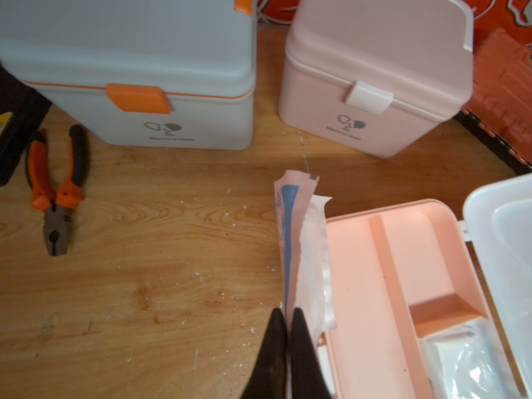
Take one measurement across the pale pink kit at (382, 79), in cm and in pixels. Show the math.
Real size ≈ 21.2 cm
Opposite edges: (282, 79), (472, 79)
Apparent size = 472 - 282 = 190 px
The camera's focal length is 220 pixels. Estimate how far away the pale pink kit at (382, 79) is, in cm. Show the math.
Distance from the camera = focal length * real size / apparent size = 220 * 21.2 / 190 = 24.5 cm
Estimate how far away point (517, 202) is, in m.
0.22
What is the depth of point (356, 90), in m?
0.24
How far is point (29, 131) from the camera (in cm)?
29.6
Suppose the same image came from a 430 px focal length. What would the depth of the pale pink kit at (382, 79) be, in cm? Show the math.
Distance from the camera = focal length * real size / apparent size = 430 * 21.2 / 190 = 48.0 cm
